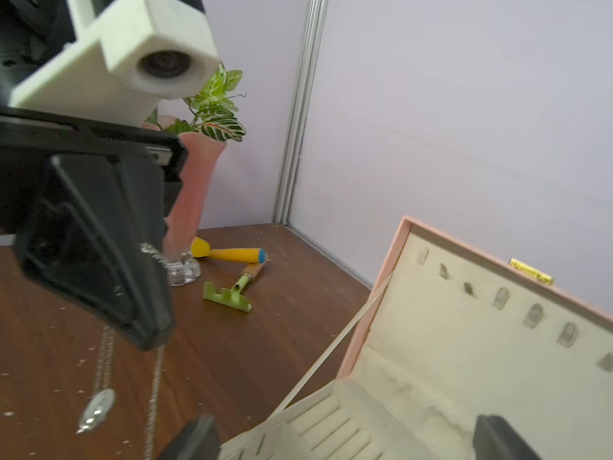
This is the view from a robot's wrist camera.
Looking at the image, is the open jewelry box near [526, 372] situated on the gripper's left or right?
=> Right for the open jewelry box near [526, 372].
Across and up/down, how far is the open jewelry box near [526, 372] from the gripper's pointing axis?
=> Move the gripper 153 millimeters right and 133 millimeters down.
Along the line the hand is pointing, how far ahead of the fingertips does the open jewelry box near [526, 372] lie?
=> 139 millimeters or so.
